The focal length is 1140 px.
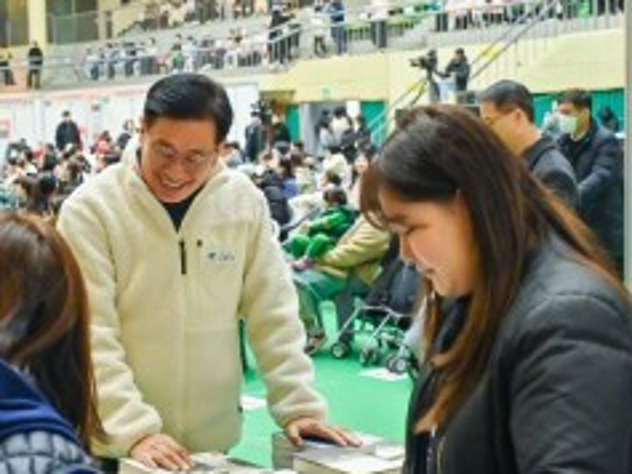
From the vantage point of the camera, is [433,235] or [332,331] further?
[332,331]

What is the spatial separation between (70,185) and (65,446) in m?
9.04

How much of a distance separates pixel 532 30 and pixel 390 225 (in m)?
13.2

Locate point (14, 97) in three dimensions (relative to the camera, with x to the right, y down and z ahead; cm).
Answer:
(-526, -245, 1940)

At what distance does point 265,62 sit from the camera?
18.6m

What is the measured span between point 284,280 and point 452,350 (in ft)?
3.77

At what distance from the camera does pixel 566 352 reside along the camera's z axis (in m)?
1.25

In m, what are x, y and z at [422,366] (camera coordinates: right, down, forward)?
(0.14, 0.17, 1.55)

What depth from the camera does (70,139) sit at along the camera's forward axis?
16.2 meters

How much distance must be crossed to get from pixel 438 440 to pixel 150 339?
3.42 ft

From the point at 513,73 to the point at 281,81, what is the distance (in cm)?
479

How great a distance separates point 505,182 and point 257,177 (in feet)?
26.9

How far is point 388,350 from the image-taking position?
21.8 feet

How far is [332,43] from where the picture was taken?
17413 millimetres

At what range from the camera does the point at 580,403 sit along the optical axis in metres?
1.25

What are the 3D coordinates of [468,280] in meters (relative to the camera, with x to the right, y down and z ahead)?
(0.18, 0.05, 1.41)

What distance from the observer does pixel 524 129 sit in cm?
456

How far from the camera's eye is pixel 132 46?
22467mm

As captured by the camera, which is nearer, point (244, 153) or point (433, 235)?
point (433, 235)

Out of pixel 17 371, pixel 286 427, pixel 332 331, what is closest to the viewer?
pixel 17 371

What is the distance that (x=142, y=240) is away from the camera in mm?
2332

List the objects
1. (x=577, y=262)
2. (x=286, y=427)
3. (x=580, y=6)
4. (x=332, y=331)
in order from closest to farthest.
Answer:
(x=577, y=262) < (x=286, y=427) < (x=332, y=331) < (x=580, y=6)

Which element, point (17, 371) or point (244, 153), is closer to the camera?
point (17, 371)
